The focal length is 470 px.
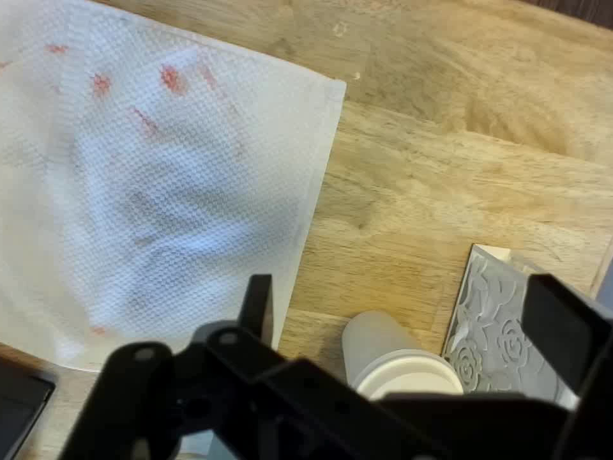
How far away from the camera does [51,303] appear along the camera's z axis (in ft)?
1.32

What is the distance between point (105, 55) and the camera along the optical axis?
0.35m

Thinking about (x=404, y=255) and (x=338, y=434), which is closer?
(x=338, y=434)

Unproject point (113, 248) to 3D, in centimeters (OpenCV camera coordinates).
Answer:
(-16.0, 1.5, 39.2)

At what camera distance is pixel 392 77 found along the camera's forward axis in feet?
1.28

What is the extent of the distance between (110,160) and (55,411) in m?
0.25

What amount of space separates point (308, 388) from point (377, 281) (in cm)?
36.0

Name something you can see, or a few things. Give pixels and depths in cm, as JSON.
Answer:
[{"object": "white lidded cup", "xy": [405, 371], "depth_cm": 35.1}, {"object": "paper towel", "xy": [156, 191], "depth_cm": 38.6}]

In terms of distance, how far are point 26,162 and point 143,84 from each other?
4.36 inches

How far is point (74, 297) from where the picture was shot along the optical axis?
15.94 inches

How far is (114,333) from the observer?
420 millimetres

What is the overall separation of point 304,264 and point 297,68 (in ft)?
0.56

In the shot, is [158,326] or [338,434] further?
[158,326]

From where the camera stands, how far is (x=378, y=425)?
0.253 ft

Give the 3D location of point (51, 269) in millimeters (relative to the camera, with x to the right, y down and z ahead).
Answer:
(-214, 34, 395)

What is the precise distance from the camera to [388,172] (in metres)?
0.41

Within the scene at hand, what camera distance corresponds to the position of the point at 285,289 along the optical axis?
1.409 feet
